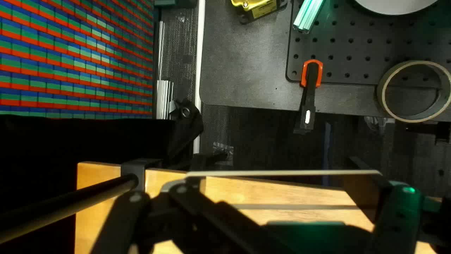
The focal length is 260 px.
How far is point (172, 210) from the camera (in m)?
0.11
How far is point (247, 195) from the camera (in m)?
0.51
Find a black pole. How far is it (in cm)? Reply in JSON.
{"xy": [88, 197], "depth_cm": 42.9}
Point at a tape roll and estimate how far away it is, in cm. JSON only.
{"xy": [384, 92], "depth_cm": 44.1}
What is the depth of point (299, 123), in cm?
48.9
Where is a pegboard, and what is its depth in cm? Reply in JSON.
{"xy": [366, 46], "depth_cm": 45.8}
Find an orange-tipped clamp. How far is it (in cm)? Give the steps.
Location: (311, 79)
Edge pixels: (303, 132), (314, 59)
Apparent span = sqrt((314 - 303)**2 + (132 - 59)**2) = 74 px
Physical span ~ 13.6 cm
Distance from the camera = focal length * physical span / apparent span = 260 * 13.6 / 74 = 47.8 cm
